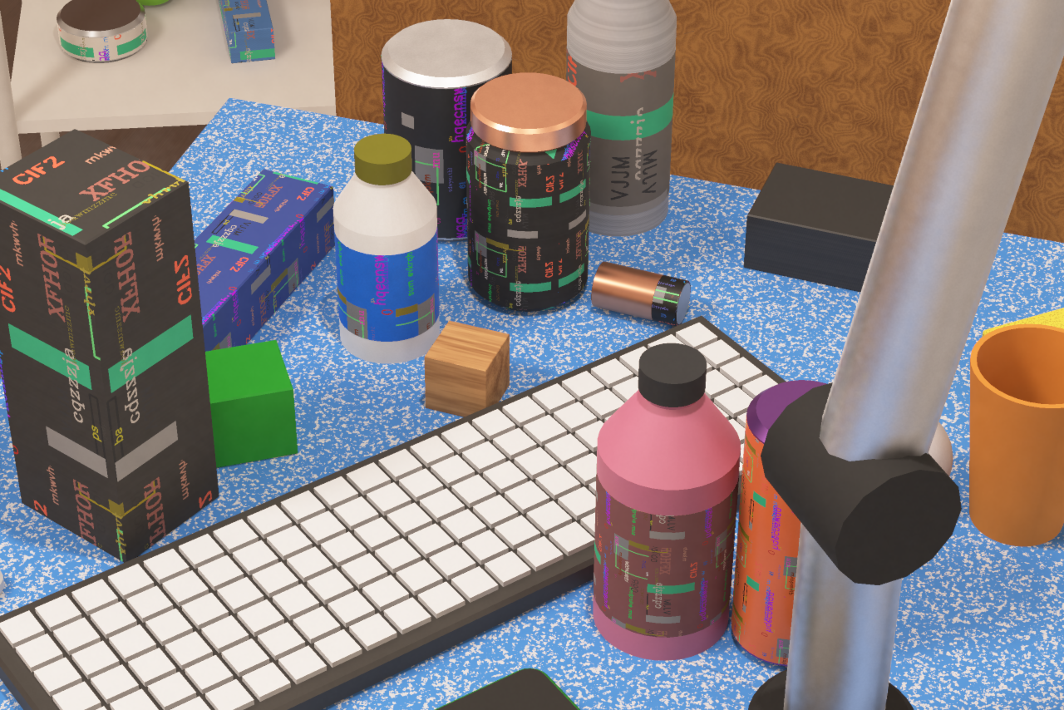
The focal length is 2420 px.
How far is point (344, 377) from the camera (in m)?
1.30
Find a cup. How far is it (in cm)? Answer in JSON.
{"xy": [1017, 434], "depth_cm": 114.5}
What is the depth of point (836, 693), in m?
1.01
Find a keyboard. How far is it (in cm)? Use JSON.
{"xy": [357, 559], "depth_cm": 115.9}
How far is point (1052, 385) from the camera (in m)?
1.19
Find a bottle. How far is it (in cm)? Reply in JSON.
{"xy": [386, 255], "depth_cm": 126.9}
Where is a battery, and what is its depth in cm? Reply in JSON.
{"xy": [641, 293], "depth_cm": 132.9}
